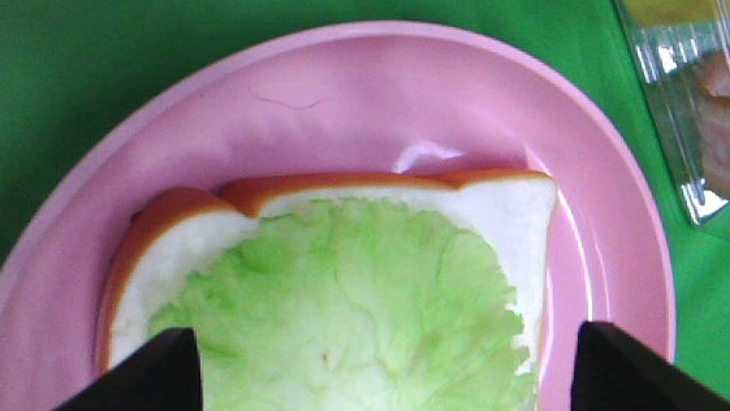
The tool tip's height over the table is 7.6 centimeters.
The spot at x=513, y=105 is 2.1 centimeters above the table.
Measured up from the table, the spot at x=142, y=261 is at 2.0 centimeters.
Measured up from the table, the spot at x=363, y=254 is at 2.7 centimeters.
